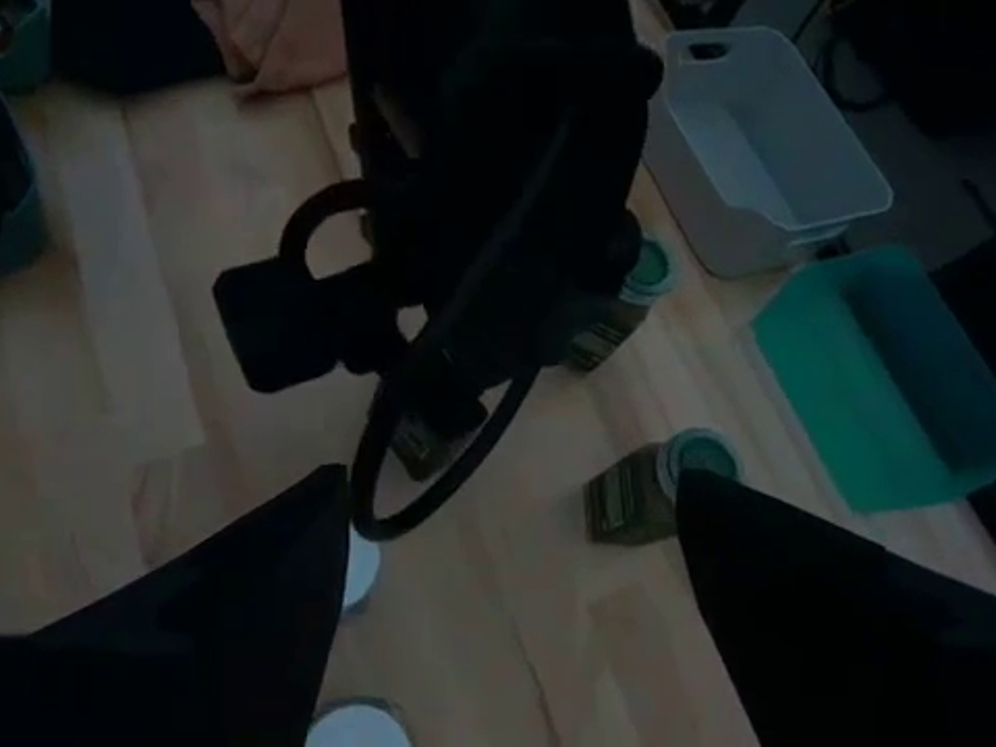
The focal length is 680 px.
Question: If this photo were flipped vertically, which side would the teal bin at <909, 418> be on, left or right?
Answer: right

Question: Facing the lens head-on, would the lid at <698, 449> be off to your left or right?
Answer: left

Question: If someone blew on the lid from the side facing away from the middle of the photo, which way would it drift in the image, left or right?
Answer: left

